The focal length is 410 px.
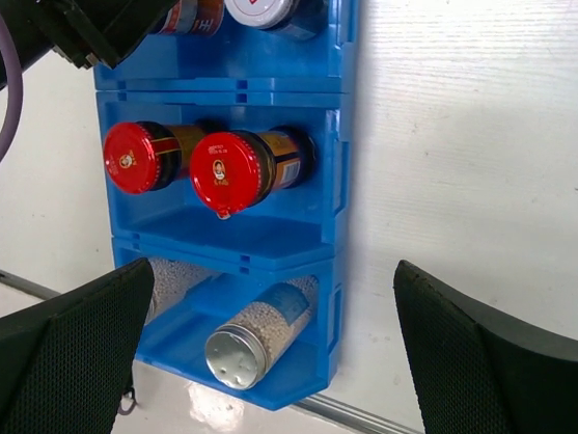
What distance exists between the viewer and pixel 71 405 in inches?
3.72

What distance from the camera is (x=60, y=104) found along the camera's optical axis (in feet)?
1.933

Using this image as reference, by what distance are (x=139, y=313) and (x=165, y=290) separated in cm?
28.9

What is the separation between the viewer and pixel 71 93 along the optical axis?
0.575 metres

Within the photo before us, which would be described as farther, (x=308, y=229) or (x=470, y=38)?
(x=308, y=229)

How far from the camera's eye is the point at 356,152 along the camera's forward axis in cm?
41.5

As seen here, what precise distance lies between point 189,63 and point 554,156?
0.386 meters

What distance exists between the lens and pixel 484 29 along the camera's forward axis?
0.340m

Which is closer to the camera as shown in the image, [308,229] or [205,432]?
[308,229]

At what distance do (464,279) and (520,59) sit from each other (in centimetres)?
20.3

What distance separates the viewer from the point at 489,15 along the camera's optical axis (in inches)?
13.24

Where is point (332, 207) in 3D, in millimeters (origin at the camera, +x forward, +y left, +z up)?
(381, -41, 9)

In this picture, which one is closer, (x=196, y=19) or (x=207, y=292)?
(x=196, y=19)

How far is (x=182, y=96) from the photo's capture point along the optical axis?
35.8 centimetres

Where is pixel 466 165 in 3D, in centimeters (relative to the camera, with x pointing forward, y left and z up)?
(37.2, -16.3, 4.7)

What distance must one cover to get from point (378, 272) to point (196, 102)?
251 millimetres

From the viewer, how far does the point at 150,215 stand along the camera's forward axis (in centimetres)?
47.4
